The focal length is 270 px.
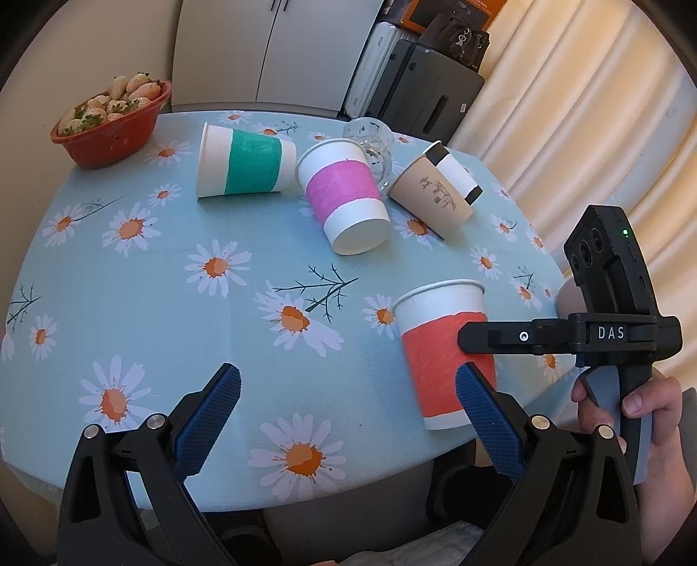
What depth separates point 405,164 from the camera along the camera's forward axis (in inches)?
15.33

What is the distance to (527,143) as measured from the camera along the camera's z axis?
78.7cm

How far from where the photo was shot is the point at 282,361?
176mm

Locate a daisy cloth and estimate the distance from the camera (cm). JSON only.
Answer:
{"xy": [174, 278], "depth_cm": 17.9}

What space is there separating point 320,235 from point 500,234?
298mm

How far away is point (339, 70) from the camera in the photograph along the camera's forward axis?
3.715ft

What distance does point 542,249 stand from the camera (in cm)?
41.7

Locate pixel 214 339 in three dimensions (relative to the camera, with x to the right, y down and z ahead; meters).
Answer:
(-0.093, 0.033, 0.167)

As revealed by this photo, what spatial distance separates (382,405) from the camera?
0.180 m

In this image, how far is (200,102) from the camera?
3.467 feet

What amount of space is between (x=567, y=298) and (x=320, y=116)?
1.602 m

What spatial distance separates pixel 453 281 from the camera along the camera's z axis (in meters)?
0.164

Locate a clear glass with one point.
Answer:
(370, 143)

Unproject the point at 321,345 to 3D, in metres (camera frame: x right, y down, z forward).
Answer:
(-0.021, 0.039, 0.192)

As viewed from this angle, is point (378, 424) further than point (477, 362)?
Yes

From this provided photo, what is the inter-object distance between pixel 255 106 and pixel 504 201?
143.5 cm

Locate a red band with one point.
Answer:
(444, 353)

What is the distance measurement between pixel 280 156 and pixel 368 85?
1.325m

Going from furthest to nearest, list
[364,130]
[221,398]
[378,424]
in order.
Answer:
[364,130]
[378,424]
[221,398]

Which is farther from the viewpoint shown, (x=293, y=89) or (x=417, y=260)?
(x=293, y=89)
